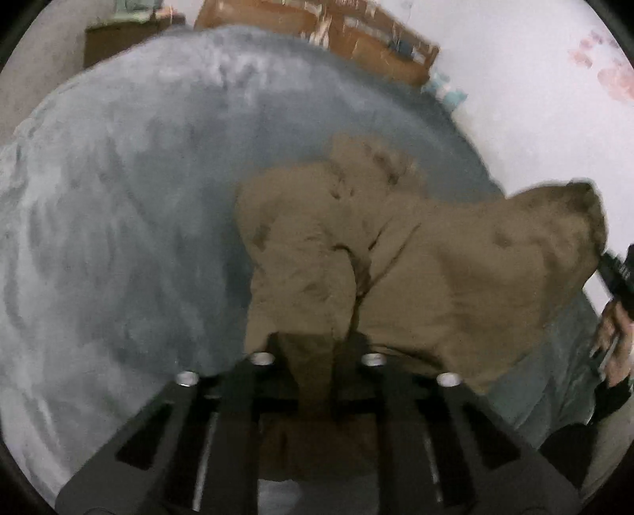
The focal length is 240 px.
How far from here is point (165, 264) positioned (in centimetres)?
18.2

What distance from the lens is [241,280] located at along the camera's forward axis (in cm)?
20.6

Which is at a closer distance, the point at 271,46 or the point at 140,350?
the point at 140,350

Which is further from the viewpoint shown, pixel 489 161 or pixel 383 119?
pixel 489 161

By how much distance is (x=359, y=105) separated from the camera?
0.734 metres

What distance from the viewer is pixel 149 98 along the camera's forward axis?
29.6cm

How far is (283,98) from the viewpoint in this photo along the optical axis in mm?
506

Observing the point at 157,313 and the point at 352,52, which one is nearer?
the point at 157,313

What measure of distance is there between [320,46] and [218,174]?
158.7 centimetres

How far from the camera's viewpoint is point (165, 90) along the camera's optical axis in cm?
32.8

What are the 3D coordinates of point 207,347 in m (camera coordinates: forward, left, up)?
(0.163, 0.083, -0.069)

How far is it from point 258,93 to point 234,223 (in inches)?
16.91

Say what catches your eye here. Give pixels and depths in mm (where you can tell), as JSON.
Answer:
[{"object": "bed", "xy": [118, 237], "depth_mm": 170}, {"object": "brown coat", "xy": [436, 277]}]

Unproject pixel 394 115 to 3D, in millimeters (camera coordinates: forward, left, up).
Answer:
(862, -320, 578)

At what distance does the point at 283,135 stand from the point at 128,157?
25.8 centimetres

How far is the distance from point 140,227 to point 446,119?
1.783 meters

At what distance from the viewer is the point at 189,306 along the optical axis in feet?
0.569

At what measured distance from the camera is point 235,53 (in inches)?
26.15
